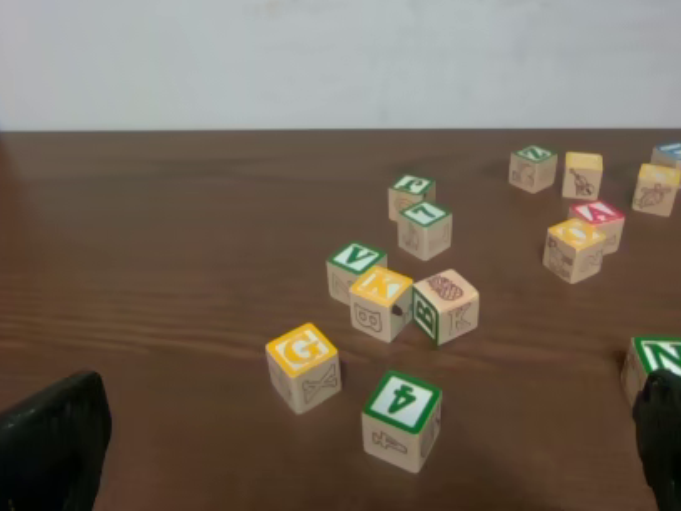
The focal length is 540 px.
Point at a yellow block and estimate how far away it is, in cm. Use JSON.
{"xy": [301, 349], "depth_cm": 29.2}
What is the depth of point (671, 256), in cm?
39.5
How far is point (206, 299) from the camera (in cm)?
37.9
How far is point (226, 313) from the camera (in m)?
0.366
